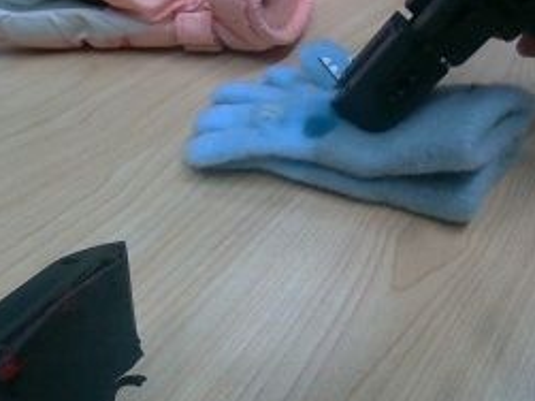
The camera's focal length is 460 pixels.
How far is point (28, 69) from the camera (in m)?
0.270
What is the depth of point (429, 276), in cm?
15.6
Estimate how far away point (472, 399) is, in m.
0.126
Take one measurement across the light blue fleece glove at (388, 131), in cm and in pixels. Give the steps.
Actual size ≈ 13.7 cm
Edge pixels: (213, 95), (515, 158)
Apparent size = √((515 - 213)² + (158 - 95)²) = 309 px
